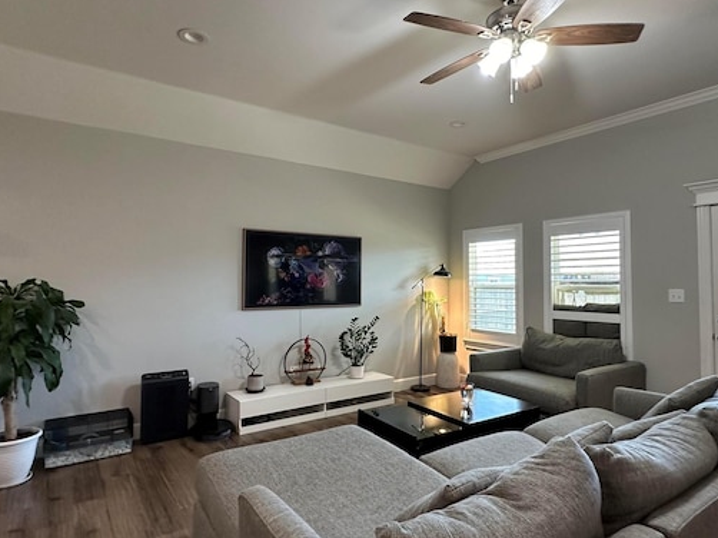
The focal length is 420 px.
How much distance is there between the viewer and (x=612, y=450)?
127 cm

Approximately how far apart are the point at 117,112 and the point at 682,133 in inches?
188

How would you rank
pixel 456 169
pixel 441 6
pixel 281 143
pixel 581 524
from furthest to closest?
pixel 456 169 → pixel 281 143 → pixel 441 6 → pixel 581 524

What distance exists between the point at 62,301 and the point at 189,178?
58.3 inches

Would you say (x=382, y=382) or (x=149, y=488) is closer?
(x=149, y=488)

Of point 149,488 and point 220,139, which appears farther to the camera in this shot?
point 220,139

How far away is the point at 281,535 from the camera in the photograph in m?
1.17

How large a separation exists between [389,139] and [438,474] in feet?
12.0

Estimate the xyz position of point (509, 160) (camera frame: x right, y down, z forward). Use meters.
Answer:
(1.80, -1.29, 4.98)

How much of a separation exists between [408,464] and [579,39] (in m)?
2.29

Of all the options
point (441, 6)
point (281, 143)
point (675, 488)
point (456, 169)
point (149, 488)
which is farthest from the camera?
point (456, 169)

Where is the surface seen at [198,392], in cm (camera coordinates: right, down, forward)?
(-139, 107, 376)

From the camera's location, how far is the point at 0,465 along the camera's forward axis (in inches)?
112

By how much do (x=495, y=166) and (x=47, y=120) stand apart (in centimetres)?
449

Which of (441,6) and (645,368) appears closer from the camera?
(441,6)

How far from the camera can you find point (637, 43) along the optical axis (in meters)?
2.69

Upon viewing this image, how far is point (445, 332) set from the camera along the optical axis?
570 cm

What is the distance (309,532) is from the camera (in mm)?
1162

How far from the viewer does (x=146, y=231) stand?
3.80 m

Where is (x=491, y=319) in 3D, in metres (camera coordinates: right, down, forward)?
(1.64, 0.62, 5.19)

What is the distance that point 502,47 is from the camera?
218 centimetres

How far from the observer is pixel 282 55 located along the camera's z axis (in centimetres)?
294

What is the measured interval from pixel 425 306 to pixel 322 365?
1.62 metres
